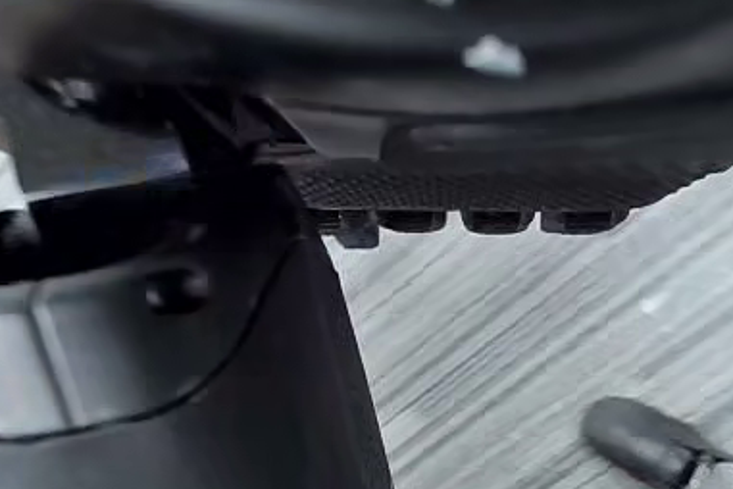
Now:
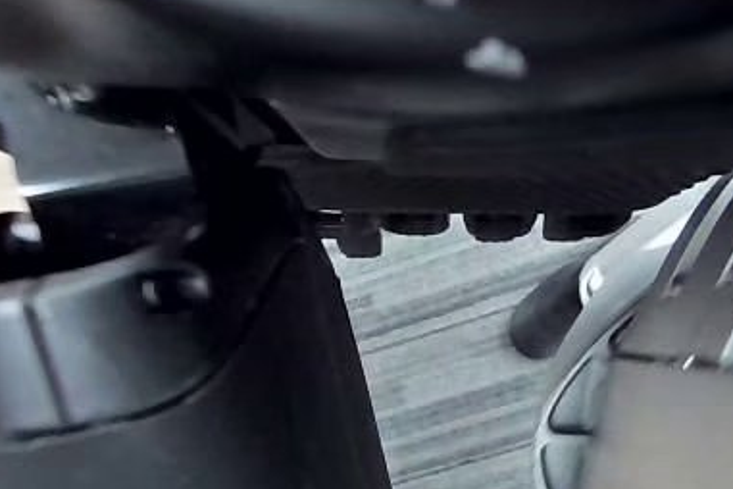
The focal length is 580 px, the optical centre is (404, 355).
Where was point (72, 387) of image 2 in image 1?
moved
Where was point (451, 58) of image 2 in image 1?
on the gripper
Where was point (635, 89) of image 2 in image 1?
on the gripper
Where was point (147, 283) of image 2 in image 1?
on the gripper
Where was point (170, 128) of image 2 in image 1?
on the gripper
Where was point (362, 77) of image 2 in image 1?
on the gripper
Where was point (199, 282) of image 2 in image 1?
on the gripper
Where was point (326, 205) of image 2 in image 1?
on the gripper
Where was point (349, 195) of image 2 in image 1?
on the gripper
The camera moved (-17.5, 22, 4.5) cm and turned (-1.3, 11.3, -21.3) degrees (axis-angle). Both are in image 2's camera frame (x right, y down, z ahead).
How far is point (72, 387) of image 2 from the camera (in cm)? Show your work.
In image 1: it moved, so can't triangulate
Estimated depth ≈ 4.3 cm
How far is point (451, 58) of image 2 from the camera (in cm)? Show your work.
In image 1: it moves with the camera, so can't triangulate
Estimated depth ≈ 4.4 cm
